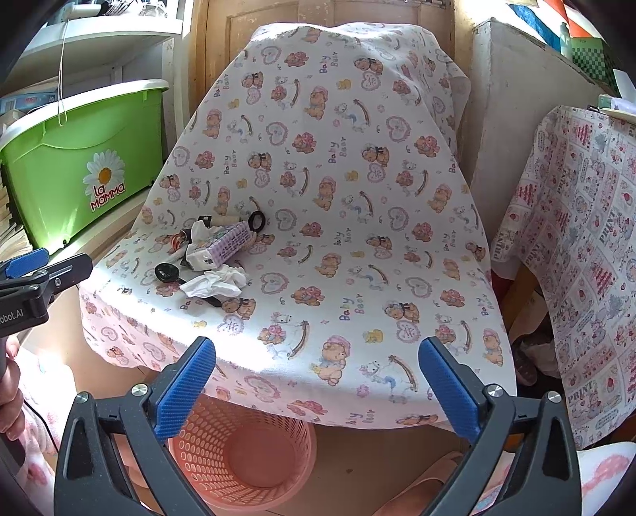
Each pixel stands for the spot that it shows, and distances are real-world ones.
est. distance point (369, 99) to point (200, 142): 26.3 centimeters
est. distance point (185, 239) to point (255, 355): 20.6 centimeters
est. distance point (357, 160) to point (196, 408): 48.8 centimeters
